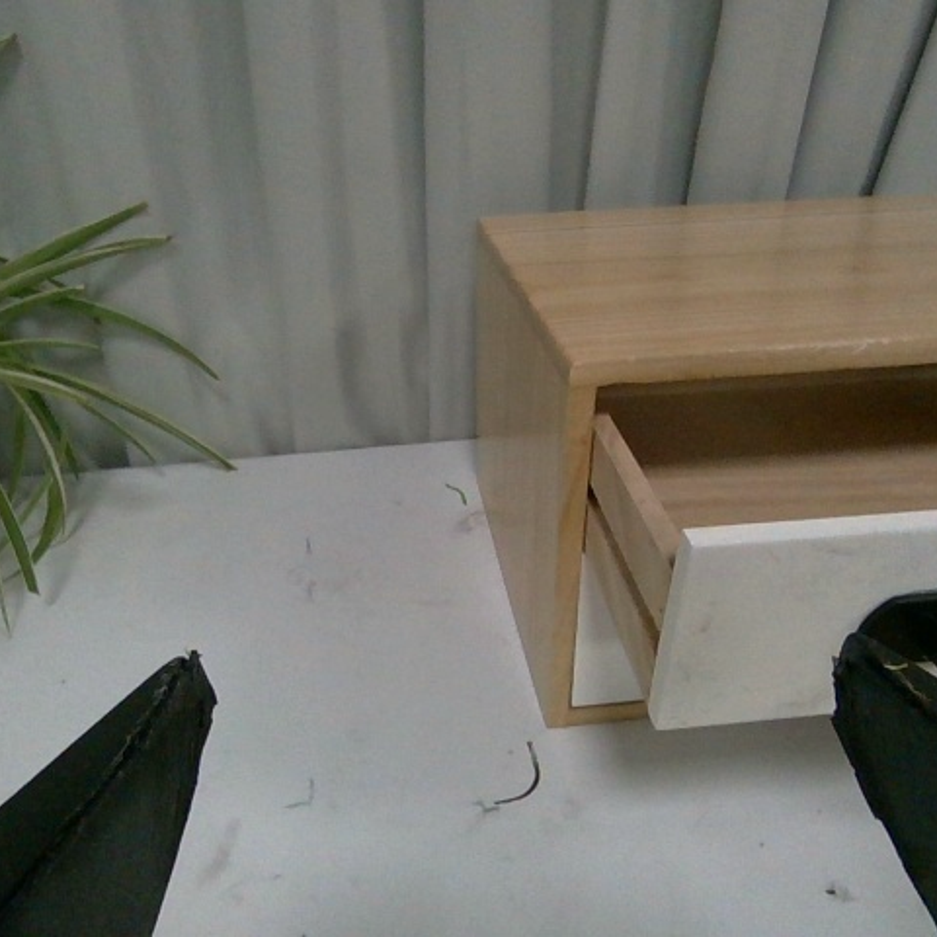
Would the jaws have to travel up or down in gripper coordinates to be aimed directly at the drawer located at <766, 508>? Down
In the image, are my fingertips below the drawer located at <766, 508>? Yes
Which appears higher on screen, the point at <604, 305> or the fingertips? The point at <604, 305>
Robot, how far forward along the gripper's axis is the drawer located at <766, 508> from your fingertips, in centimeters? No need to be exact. 20 centimeters
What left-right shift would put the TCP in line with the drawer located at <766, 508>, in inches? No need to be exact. Right: 5 inches
